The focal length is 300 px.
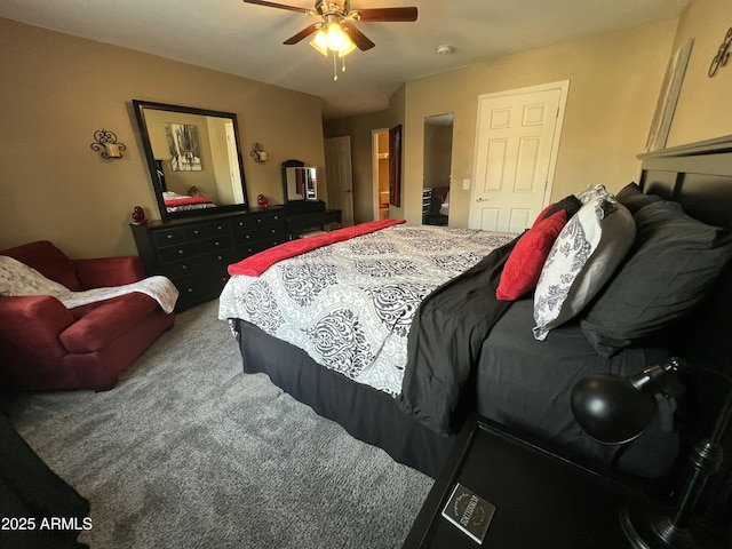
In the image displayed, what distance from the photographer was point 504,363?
3.44 ft

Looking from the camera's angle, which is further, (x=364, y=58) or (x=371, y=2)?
(x=364, y=58)

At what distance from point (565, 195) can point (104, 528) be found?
14.2 feet

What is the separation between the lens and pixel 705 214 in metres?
1.04

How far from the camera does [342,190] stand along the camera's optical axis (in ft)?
22.2

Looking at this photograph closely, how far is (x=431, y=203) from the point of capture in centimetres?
426

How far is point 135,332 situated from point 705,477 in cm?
285

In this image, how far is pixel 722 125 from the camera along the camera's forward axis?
4.91 feet

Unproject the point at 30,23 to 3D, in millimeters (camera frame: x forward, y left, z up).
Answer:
(2316, 2636, 1971)

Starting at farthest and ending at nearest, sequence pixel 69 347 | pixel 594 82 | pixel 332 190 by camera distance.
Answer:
pixel 332 190 > pixel 594 82 > pixel 69 347

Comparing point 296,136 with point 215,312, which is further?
point 296,136

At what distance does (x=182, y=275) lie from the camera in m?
3.14

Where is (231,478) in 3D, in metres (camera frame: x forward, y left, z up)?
(1.37, 0.62, -0.95)

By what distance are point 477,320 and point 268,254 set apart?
1423 millimetres

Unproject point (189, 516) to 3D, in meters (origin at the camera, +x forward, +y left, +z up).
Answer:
(1.22, 0.73, -1.00)

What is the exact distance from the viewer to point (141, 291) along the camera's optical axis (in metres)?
2.32

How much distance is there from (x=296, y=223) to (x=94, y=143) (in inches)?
86.5

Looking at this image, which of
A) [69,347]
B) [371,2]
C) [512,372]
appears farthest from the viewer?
[371,2]

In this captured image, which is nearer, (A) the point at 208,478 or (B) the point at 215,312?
(A) the point at 208,478

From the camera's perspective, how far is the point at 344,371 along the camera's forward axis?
1.46 m

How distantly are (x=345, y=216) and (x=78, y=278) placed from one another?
4.91m

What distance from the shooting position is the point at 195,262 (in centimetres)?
324

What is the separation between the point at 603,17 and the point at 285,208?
3722mm
